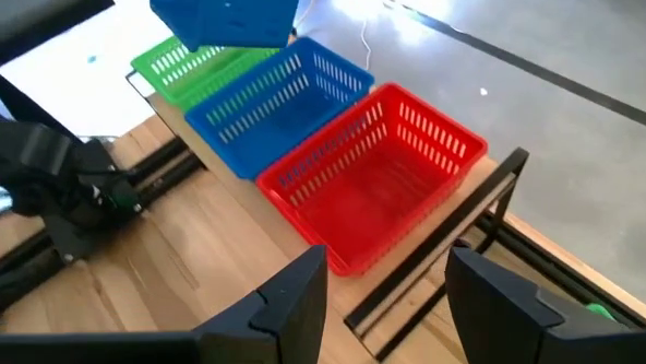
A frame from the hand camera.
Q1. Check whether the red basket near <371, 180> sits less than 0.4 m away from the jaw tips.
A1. yes

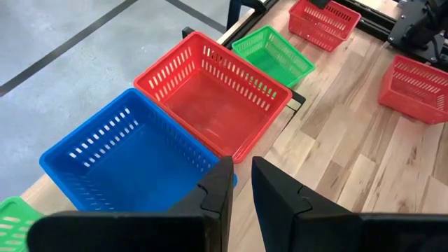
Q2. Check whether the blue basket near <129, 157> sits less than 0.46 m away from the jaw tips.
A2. yes

